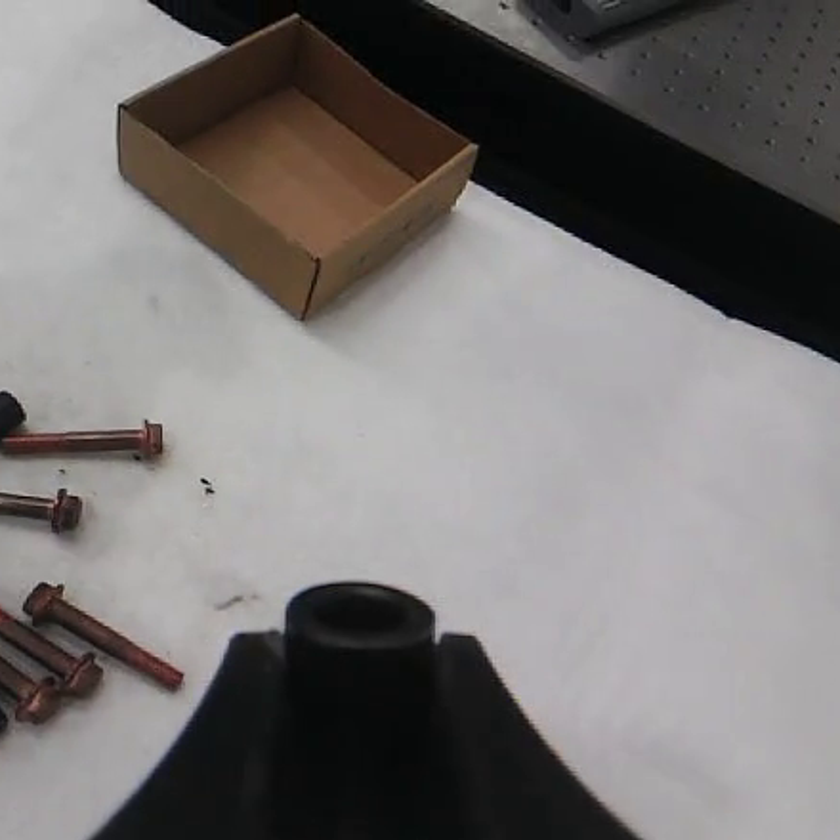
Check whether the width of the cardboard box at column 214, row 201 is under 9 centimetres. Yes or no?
No.
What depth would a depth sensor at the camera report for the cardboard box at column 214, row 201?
49.6 centimetres.
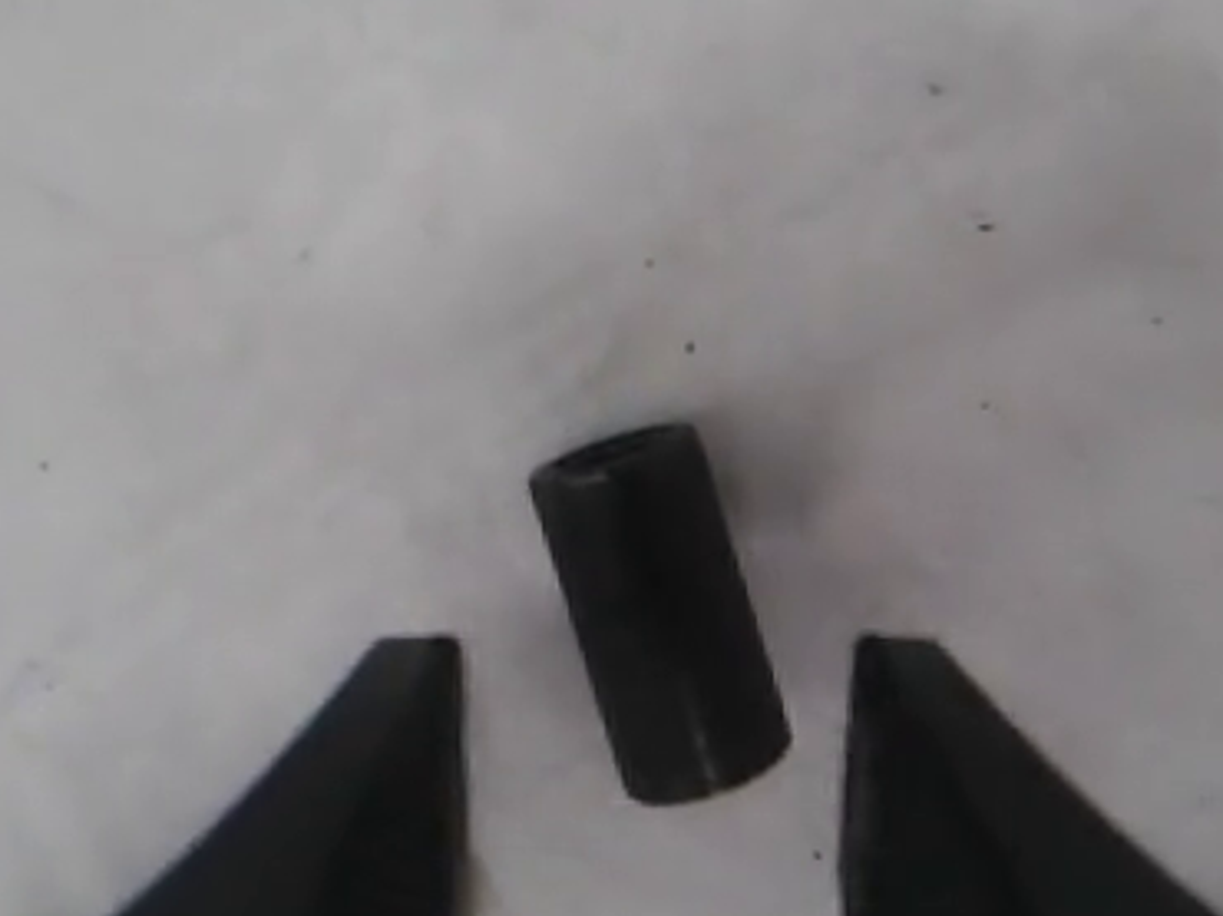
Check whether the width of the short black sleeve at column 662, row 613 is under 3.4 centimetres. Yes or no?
Yes.
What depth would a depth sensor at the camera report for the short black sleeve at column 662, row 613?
16.2 centimetres.
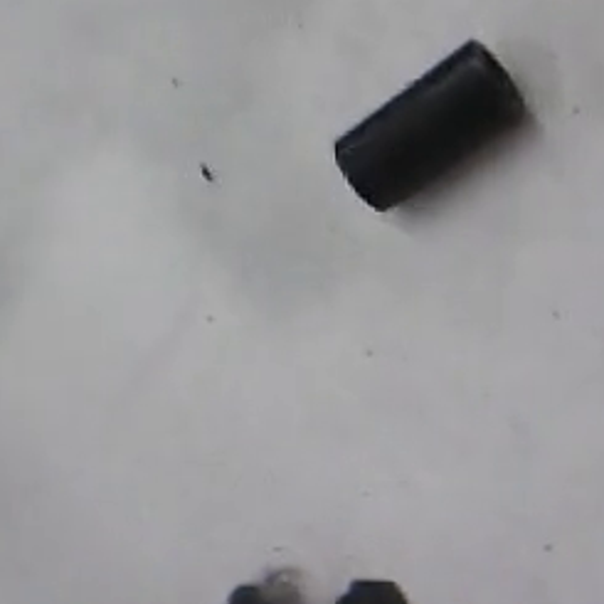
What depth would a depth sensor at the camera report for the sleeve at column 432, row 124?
21.1 centimetres.
